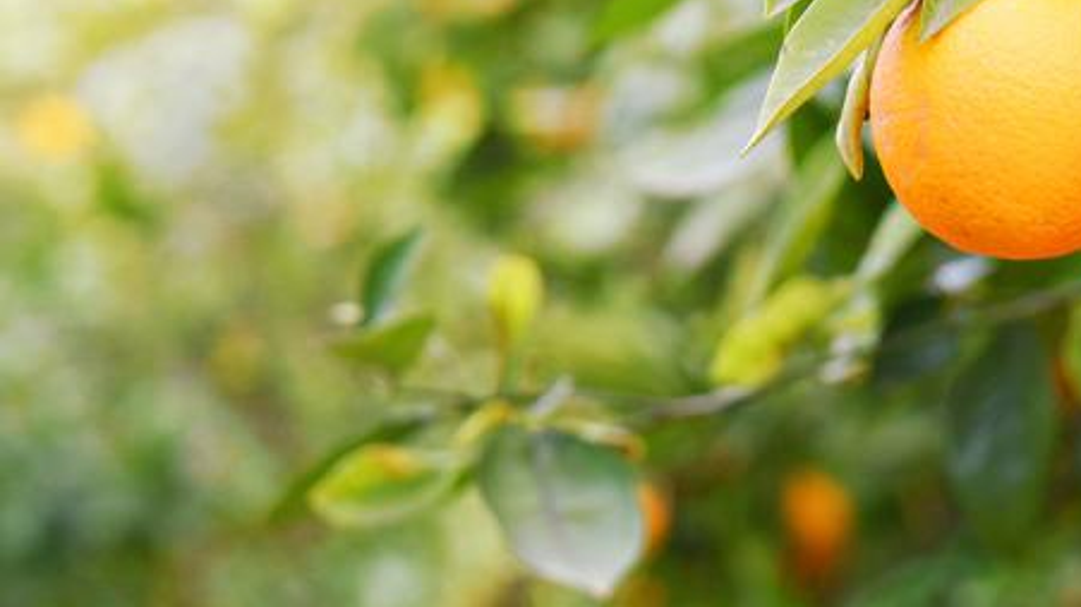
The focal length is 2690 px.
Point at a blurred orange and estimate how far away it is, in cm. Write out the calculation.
Location: (816, 524)
Edge pixels: (811, 469), (823, 584)
Span in the image = √((823 - 811)² + (584 - 469)²) = 116 px
Actual span ≈ 7.8 cm
Depth = focal length × actual span / span in the image = 2690 × 7.8 / 116 = 180.9 cm
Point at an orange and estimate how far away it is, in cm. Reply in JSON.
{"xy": [1027, 116], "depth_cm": 62.2}
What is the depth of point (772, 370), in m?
1.06
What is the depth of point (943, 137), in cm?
62.4
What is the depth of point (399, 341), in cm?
88.3
